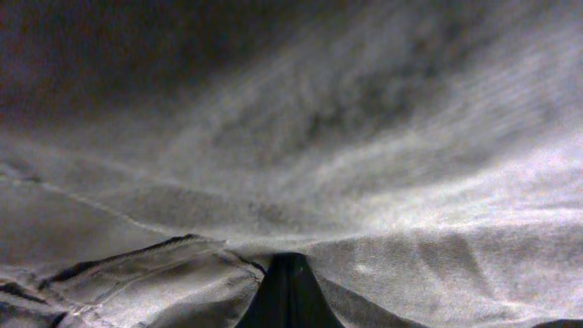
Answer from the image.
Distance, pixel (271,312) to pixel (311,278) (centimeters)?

Around 1.8 cm, point to point.

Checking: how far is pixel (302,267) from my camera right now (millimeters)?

Depth: 82 mm.

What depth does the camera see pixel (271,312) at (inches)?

I'd estimate 2.4 in.

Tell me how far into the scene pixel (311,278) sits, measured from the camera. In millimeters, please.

It's roughly 76 mm from the lens.

